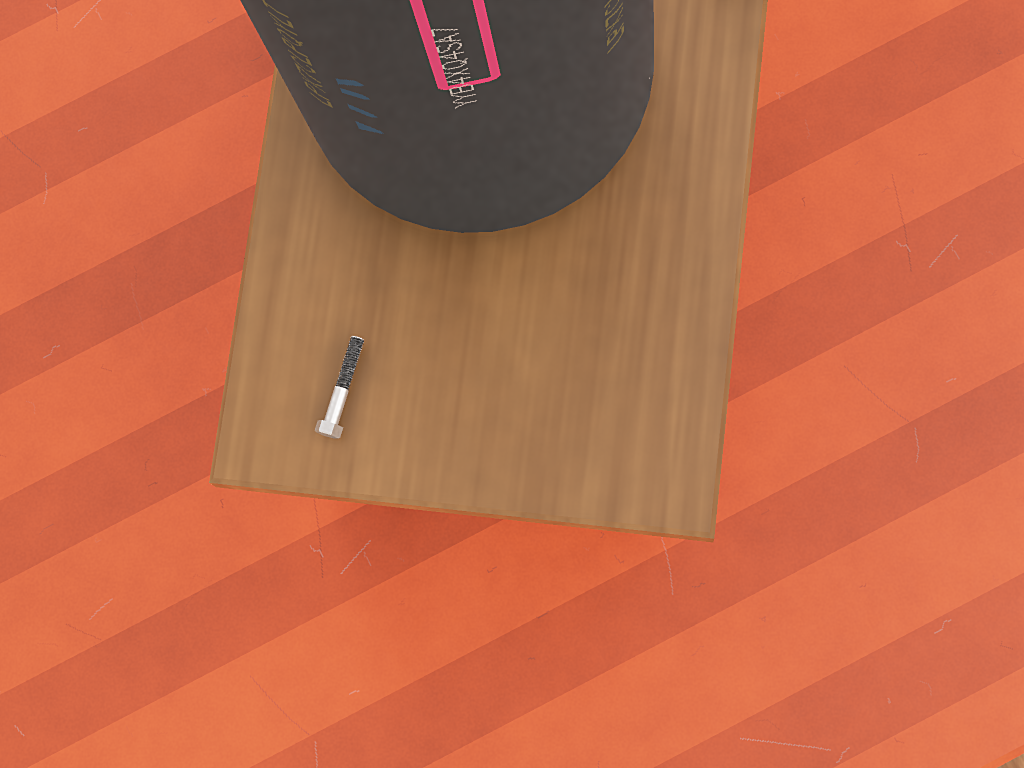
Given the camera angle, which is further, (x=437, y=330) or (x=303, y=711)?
(x=303, y=711)

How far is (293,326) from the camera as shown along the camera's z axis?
0.364 m

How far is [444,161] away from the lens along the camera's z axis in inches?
12.47

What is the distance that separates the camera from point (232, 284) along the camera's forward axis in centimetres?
47.5

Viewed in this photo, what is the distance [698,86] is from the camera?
36.8cm

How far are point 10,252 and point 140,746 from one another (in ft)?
0.449

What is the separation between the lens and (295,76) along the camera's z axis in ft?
0.994

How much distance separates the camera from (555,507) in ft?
1.153

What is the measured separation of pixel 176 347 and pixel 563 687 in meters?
0.135

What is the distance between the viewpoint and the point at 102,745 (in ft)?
1.481

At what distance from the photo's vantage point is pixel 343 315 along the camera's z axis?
363 mm

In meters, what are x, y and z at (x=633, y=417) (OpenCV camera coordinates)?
(0.024, 0.007, 0.354)

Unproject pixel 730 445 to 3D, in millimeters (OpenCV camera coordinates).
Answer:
(56, 16, 455)

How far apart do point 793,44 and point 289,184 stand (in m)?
0.168

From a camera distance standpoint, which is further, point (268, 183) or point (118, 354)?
point (118, 354)

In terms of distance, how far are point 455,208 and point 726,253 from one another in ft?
0.187

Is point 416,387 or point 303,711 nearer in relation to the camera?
point 416,387
